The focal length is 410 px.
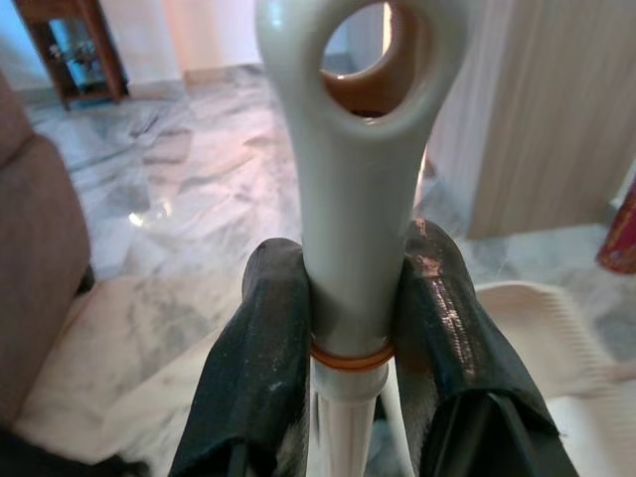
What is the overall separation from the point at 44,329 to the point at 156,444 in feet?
1.199

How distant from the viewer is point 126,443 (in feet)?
2.745

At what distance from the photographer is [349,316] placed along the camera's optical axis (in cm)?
8.2

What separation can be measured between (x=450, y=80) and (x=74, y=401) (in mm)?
1097

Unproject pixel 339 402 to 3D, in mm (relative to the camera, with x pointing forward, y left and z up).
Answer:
(109, -5, -45)

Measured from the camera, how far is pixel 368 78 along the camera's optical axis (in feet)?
0.218

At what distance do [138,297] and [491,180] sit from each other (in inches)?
40.95

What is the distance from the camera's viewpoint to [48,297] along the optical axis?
3.018ft

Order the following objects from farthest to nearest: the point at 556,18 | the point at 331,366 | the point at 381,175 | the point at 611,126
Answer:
the point at 611,126 → the point at 556,18 → the point at 331,366 → the point at 381,175

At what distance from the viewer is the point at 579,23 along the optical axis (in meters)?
0.883

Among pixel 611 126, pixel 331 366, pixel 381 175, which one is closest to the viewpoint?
pixel 381 175

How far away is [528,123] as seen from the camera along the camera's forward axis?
1.018 meters

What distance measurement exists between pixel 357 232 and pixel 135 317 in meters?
1.162

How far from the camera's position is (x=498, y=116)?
0.999 metres

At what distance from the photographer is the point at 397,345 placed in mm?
84

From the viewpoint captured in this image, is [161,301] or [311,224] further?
[161,301]

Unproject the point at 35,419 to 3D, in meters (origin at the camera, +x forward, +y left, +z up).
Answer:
(0.883, 0.624, -0.398)

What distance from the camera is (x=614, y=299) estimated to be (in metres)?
1.025

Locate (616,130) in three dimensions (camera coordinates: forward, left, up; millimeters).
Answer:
(1060, -772, 279)

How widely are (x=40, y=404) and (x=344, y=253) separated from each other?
3.657 ft

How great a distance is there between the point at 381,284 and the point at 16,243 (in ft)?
3.270

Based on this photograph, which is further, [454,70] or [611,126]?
[611,126]
